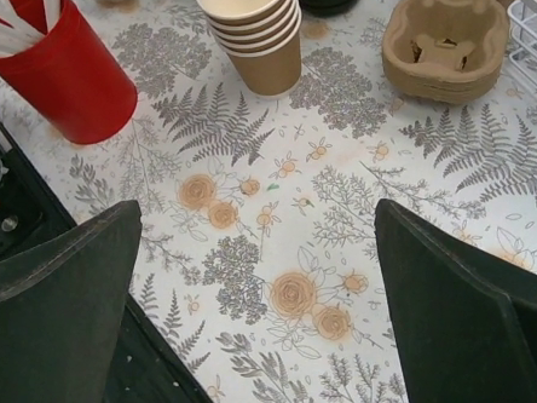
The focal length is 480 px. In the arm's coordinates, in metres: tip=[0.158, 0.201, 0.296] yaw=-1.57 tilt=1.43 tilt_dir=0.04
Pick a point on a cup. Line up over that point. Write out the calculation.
Cup: at (68, 74)
Spot straight below the gripper: (343, 351)
Error right in the picture ≈ -0.240 m
Error up in the picture ≈ 0.247 m
Picture right, in the arm's axes = (cos(yaw), sin(yaw)) = (cos(-1.57), sin(-1.57)) = (0.001, -1.000)
Picture up, in the arm's axes = (-sin(yaw), cos(yaw)) = (1.000, 0.001)
Move = error right * picture right + error up * picture up = -0.240 * (0.001, -1.000) + 0.247 * (1.000, 0.001) = (0.247, 0.240) m
Target = tip + move = (0.158, 0.201) + (0.247, 0.240) = (0.405, 0.441) m
Distance to move = sqrt(0.247^2 + 0.240^2) = 0.344 m
Lined up to begin with (within 0.02 m)? 0.344 >= 0.02, so no
